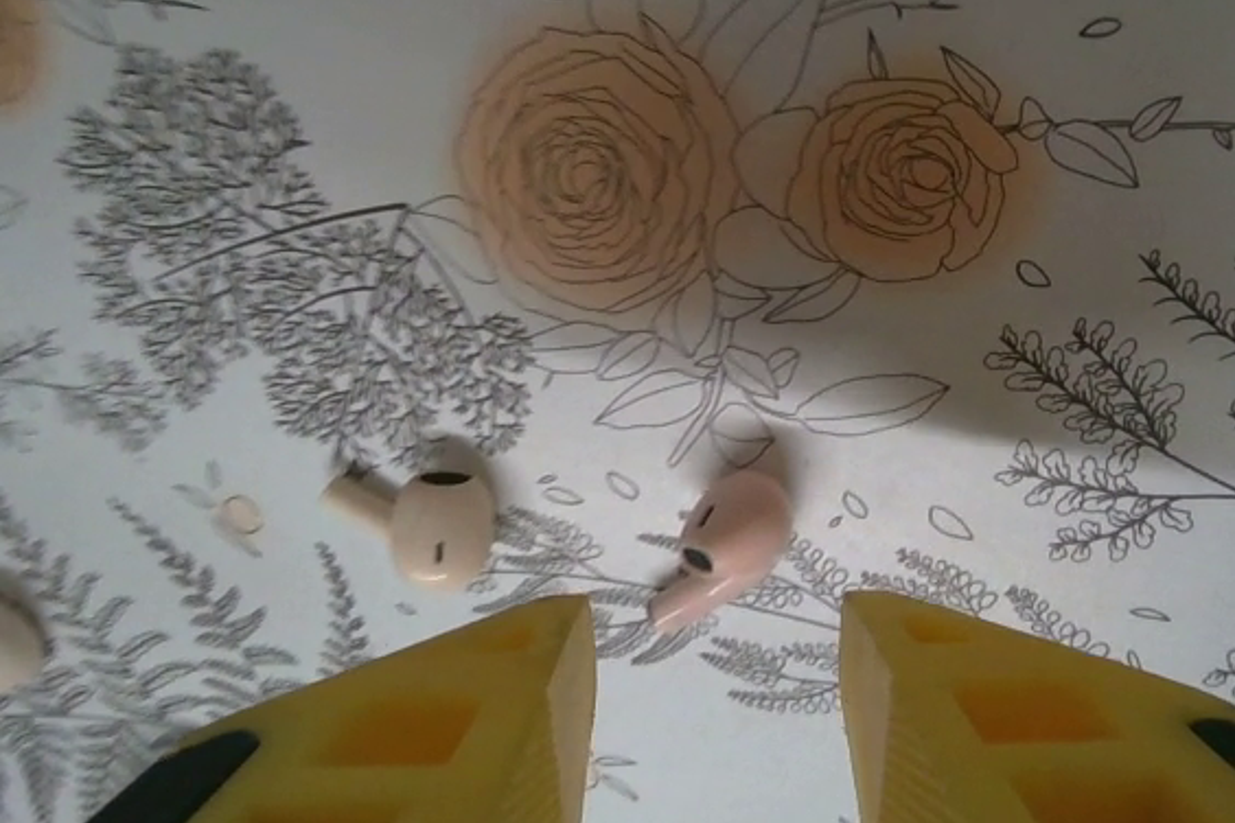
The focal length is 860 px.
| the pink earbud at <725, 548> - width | 1.3cm |
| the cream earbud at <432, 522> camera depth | 12.6cm |
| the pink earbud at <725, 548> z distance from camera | 11.7cm |
